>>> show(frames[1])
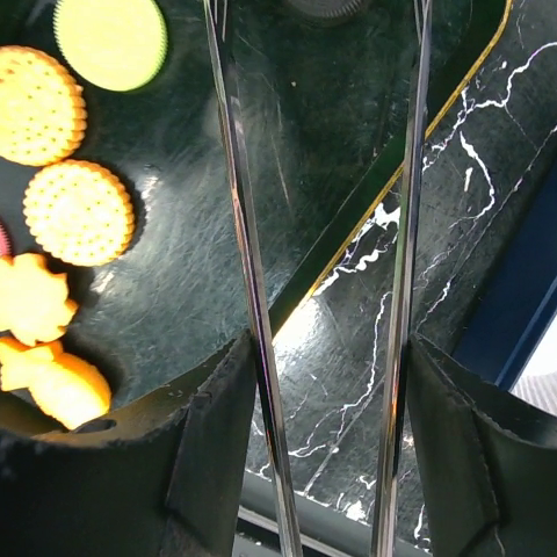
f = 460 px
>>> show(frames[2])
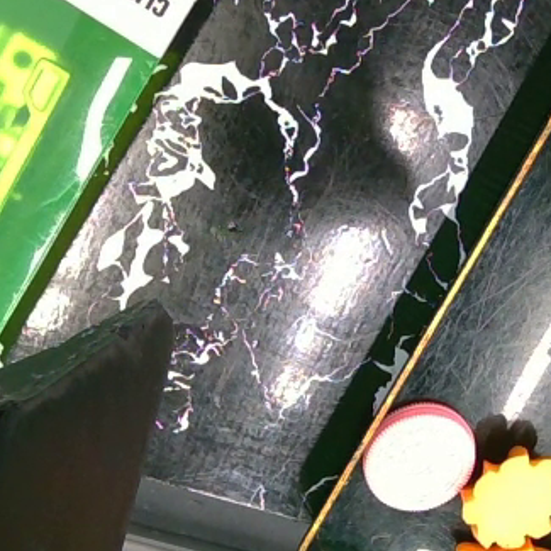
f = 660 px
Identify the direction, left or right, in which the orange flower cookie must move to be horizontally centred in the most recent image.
Left
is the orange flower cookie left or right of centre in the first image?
Left
